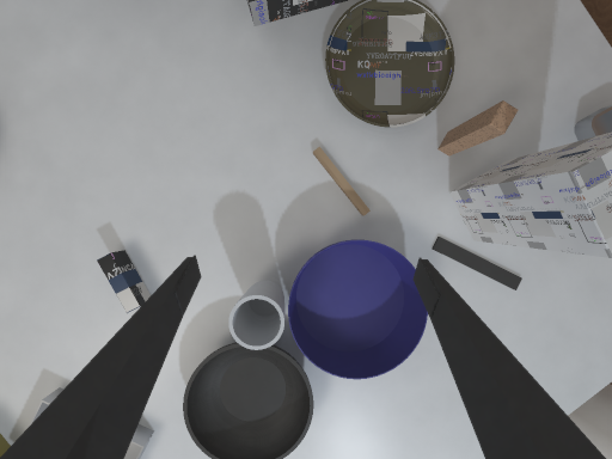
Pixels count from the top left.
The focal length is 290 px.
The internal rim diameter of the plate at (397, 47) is 5.2 inches.
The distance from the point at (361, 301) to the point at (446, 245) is 4.5 inches.
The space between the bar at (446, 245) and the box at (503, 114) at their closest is 3.5 inches.
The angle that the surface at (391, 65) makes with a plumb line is 90°.
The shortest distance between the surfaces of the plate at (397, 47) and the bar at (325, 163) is 1.8 inches.
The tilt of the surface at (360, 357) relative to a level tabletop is 76°.
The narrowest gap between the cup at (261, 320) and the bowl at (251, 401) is 0.5 inches.
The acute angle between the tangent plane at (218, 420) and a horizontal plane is 33°.
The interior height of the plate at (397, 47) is 0.3 inches.
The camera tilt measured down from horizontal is 87°.
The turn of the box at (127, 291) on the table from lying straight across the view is 62°.
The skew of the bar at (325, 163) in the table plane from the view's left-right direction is 51°.
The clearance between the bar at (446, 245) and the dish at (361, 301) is 1.8 inches.
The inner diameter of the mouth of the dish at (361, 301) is 5.2 inches.
